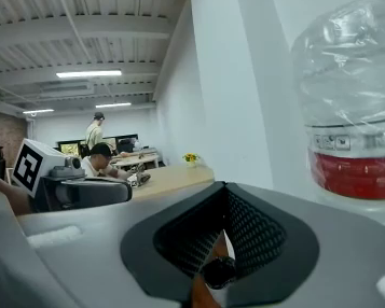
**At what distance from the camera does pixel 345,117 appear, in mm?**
142 millimeters.

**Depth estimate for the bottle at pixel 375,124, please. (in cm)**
11.0 centimeters.

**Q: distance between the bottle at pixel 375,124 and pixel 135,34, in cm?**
272.3 centimeters.

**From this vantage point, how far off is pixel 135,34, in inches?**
77.3 inches.

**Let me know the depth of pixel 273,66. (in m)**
0.515 meters.

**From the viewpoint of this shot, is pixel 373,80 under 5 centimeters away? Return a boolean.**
False

